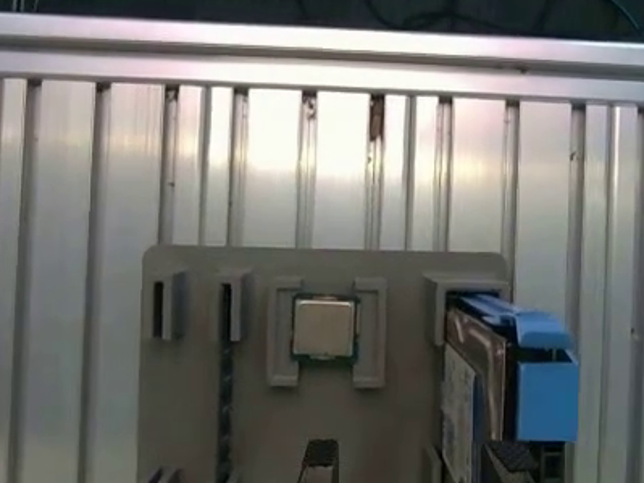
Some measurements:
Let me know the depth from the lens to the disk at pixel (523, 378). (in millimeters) I'd estimate 210 mm.
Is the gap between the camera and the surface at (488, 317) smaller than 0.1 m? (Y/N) N
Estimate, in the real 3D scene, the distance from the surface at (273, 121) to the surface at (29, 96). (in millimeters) The distance is about 143 mm.
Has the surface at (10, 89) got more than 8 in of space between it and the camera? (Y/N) Y
